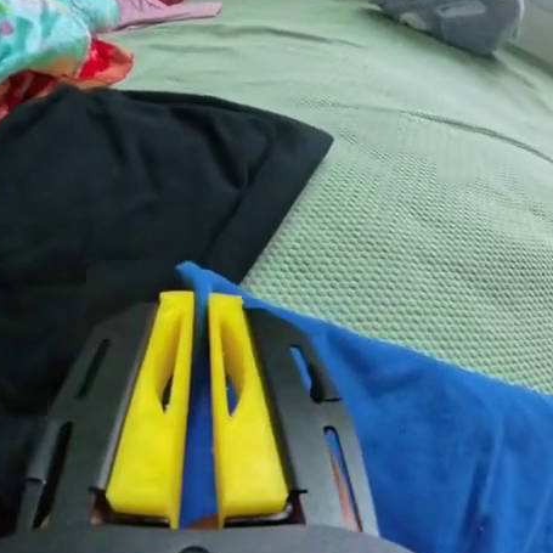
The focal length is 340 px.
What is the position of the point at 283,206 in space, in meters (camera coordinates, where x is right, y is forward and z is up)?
(0.007, 0.298, 0.062)

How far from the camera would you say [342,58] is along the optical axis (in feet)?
1.90

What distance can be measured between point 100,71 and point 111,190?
461mm

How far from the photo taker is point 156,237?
0.23 meters

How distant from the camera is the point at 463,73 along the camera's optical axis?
660 millimetres

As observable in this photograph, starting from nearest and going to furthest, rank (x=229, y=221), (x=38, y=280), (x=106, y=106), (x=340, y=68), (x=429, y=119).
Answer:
(x=38, y=280), (x=229, y=221), (x=106, y=106), (x=429, y=119), (x=340, y=68)

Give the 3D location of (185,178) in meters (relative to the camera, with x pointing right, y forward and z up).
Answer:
(-0.073, 0.267, 0.082)

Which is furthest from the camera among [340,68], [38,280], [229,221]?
[340,68]

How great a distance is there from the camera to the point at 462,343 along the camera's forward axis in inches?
10.17

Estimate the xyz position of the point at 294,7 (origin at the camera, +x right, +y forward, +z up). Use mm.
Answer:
(90, 829, 775)

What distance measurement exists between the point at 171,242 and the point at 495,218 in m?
0.34

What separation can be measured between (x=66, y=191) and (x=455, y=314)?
34.1cm

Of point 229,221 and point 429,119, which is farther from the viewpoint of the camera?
point 429,119

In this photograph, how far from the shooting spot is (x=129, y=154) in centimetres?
27.6

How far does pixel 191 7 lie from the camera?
0.76 meters

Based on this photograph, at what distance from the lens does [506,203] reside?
366mm

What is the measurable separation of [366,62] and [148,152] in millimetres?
509

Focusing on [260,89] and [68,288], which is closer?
[68,288]

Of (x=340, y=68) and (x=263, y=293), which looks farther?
(x=340, y=68)

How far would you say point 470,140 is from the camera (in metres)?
0.44

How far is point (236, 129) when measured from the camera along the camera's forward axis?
30.6 cm

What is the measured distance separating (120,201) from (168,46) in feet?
1.86

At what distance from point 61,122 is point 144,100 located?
0.10 metres
